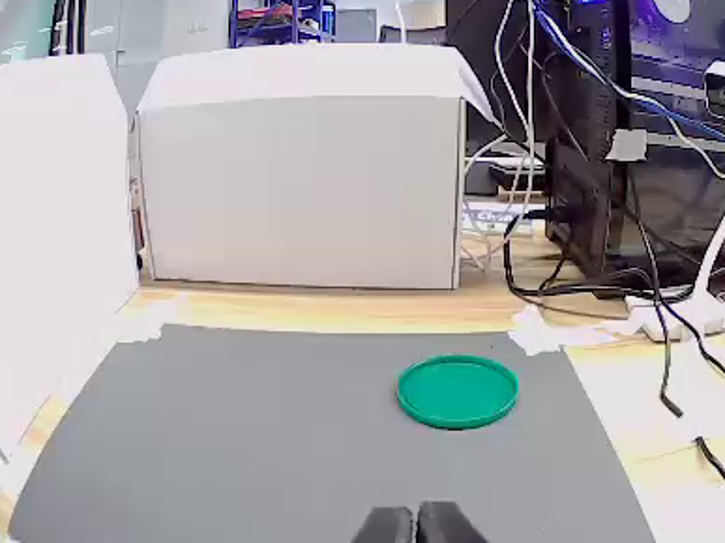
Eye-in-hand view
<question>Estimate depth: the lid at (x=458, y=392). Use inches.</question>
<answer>14 in</answer>
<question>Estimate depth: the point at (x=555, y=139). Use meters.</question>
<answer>0.60 m</answer>
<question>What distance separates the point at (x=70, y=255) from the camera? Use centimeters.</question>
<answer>40 cm</answer>
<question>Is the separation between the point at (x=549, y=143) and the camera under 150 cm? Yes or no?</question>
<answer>Yes</answer>
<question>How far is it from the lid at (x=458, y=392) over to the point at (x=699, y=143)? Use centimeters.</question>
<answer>35 cm</answer>
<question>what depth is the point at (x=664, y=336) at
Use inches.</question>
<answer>15 in</answer>
